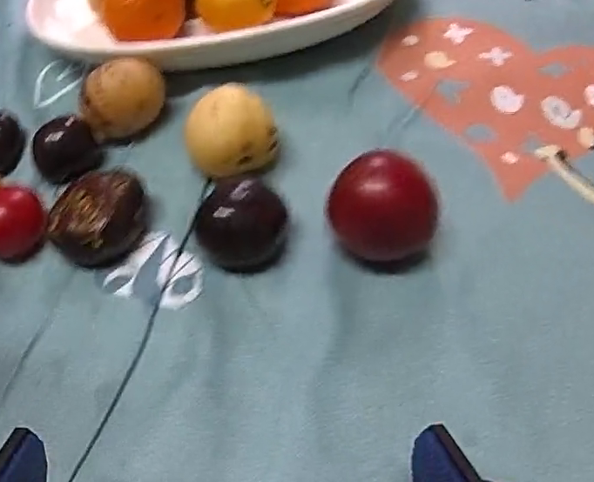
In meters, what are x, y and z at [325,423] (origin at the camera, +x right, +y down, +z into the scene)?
(0.009, 0.056, 0.158)

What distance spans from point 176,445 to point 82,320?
0.210 feet

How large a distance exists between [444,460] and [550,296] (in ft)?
0.347

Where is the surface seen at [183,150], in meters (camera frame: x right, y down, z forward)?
(-0.051, -0.041, 0.236)

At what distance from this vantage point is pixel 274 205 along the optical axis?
7.48 inches

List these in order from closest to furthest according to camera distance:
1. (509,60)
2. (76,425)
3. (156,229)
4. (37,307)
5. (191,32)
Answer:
(76,425) → (37,307) → (156,229) → (509,60) → (191,32)

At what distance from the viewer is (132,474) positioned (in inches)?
5.86

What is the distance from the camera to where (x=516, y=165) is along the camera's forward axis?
8.64 inches

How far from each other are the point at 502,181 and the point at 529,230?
2.7 centimetres

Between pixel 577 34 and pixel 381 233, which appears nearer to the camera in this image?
pixel 381 233

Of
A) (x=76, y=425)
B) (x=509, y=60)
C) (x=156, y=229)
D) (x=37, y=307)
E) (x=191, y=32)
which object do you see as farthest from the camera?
(x=191, y=32)

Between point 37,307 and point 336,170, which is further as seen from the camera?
point 336,170

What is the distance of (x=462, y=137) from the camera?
0.230m

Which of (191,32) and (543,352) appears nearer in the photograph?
(543,352)

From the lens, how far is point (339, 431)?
157 millimetres

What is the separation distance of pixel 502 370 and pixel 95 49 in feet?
0.752

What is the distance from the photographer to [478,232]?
0.654 ft

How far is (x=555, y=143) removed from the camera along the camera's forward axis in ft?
0.743

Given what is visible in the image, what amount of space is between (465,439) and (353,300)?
2.43 inches

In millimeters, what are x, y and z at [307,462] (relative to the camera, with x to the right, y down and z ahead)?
(4, 66, 151)

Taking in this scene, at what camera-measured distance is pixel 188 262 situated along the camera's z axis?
0.201 metres

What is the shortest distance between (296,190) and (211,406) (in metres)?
0.095

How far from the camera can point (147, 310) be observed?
0.188 meters
